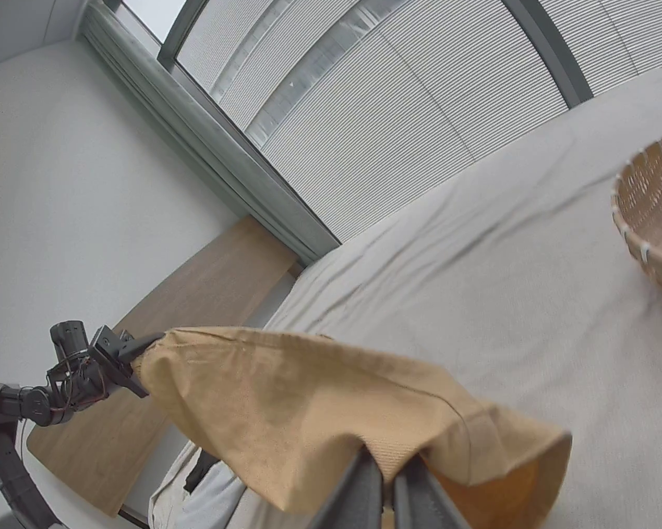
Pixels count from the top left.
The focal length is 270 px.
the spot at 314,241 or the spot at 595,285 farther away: The spot at 314,241.
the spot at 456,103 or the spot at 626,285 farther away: The spot at 456,103.
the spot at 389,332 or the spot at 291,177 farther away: The spot at 291,177.
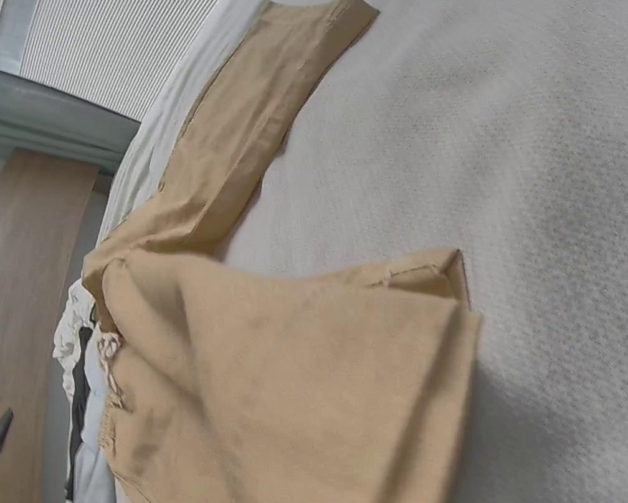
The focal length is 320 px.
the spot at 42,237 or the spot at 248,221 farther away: The spot at 42,237.
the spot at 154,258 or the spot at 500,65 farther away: The spot at 154,258.
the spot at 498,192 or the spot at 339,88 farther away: The spot at 339,88.
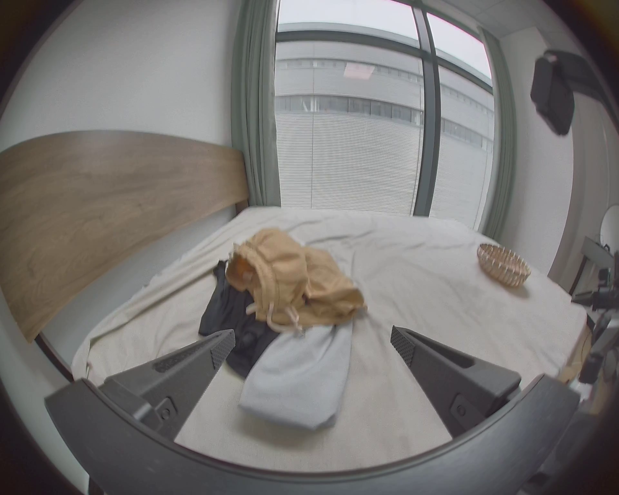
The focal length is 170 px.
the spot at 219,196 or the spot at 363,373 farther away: The spot at 219,196.
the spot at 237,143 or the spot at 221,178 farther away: The spot at 237,143.
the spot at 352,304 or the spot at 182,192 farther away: The spot at 182,192.
